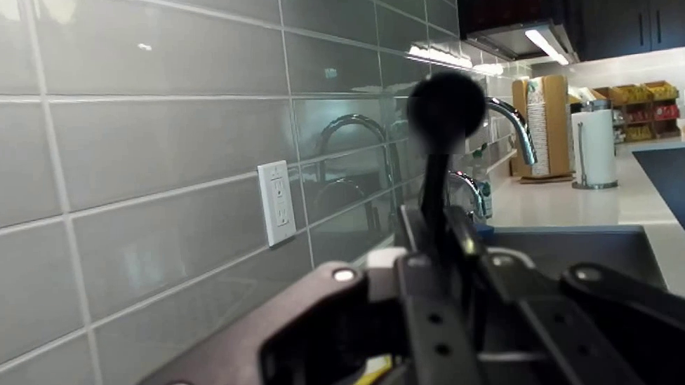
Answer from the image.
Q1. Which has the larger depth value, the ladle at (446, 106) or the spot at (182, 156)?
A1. The spot at (182, 156) sits farther back.

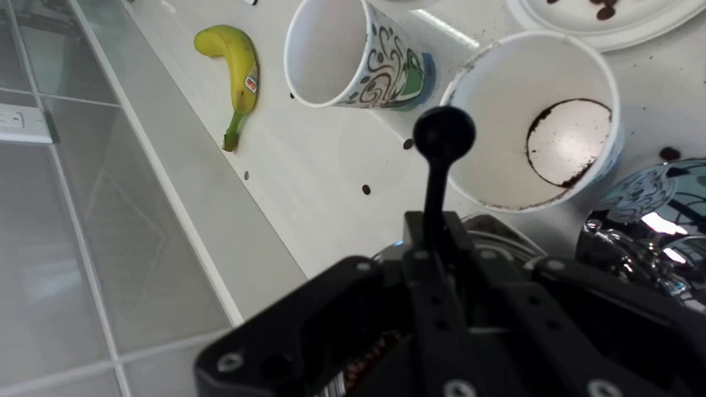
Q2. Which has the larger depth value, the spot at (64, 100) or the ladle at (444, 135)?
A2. The spot at (64, 100) sits farther back.

